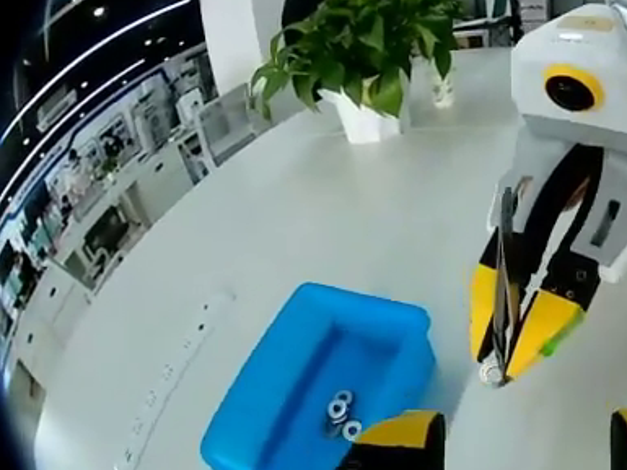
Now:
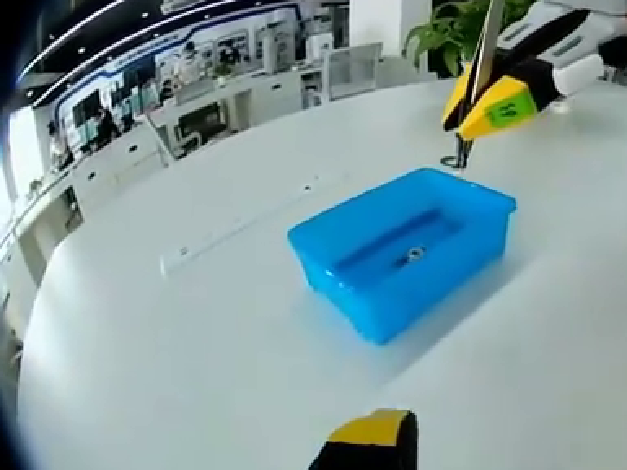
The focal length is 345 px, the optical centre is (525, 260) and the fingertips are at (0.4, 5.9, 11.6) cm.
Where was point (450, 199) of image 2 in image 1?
[351, 316]
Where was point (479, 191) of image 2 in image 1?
[383, 304]
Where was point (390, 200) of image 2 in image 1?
[287, 340]
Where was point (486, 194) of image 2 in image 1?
[392, 307]
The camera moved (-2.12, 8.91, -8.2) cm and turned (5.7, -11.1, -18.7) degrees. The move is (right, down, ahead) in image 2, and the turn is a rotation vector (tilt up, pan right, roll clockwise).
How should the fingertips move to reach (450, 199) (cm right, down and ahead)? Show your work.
In image 1: (351, 316)
Lens distortion: large, but it has little effect on this depth
With the camera's turn undone = (351, 316) rotated by (-5.7, 11.1, 18.7) degrees = (412, 301)
Parallax in y = 301 - 199 = 102 px
Pixels from centre = 301 - 260 = 41 px
Depth = (focal length * move down - pixels from centre * move ahead) / parallax = (345 * 8.91 - 41 * (-8.2)) / 102 = (3073.95 - (-336.2)) / 102 = 3410.15 / 102 = 33.4 cm
Right of the camera: about -7.5 cm
Down from the camera: about -6.1 cm
From the fingertips = (right, down, depth) - fingertips = (-7.5, -6.1, 33.4) - (0.4, 5.9, 11.6) = (-7.9, -12.0, 21.8) cm
Would the fingertips close on that exact spot? no
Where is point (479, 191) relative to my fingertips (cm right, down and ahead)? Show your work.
In image 1: (383, 304)
Lens distortion: small
With the camera's turn undone = (383, 304) rotated by (-5.7, 11.1, 18.7) degrees = (443, 300)
Parallax in y = 300 - 191 = 109 px
Pixels from centre = 300 - 260 = 40 px
Depth = (focal length * move down - pixels from centre * move ahead) / parallax = (345 * 8.91 - 40 * (-8.2)) / 109 = (3073.95 - (-328)) / 109 = 3401.95 / 109 = 31.2 cm
Right of the camera: about -4.2 cm
Down from the camera: about -6.4 cm
From the fingertips = (right, down, depth) - fingertips = (-4.2, -6.4, 31.2) - (0.4, 5.9, 11.6) = (-4.6, -12.3, 19.6) cm
Would the fingertips close on that exact spot? no
